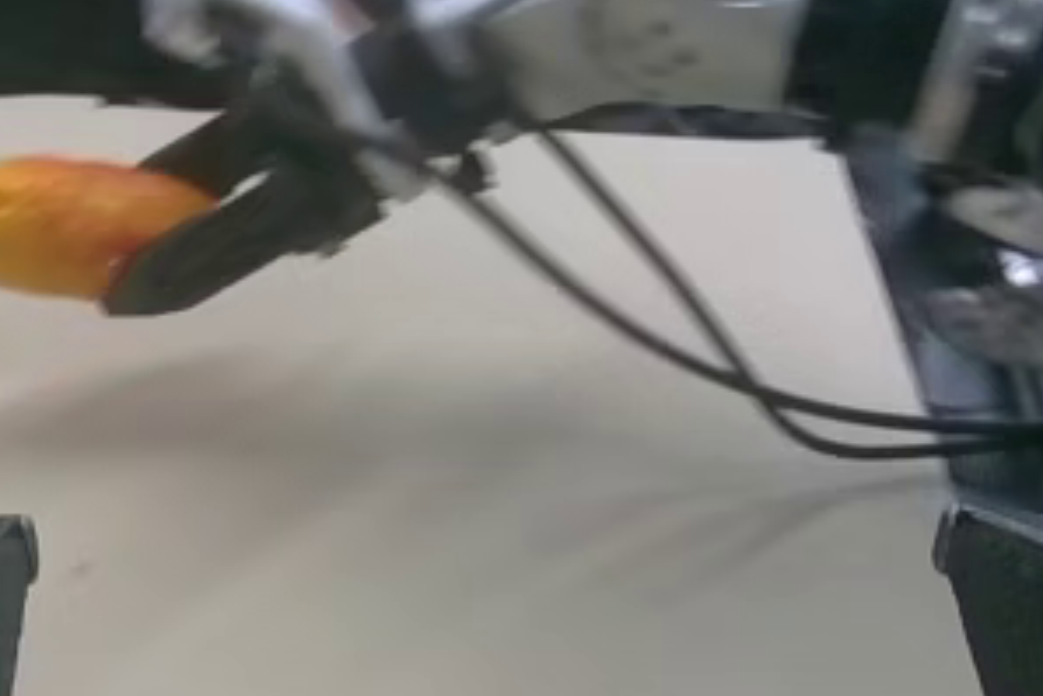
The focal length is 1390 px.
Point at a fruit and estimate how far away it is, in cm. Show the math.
Pixel: (26, 225)
Edge pixels: (50, 295), (68, 160)
Span in pixels = sqrt((68 - 50)^2 + (295 - 160)^2) = 136 px
Physical span: about 4.7 cm
Distance = focal length * physical span / span in pixels = 1390 * 4.7 / 136 = 48.0 cm
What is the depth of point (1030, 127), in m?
0.38
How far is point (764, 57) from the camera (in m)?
0.40
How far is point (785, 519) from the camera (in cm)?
45.9
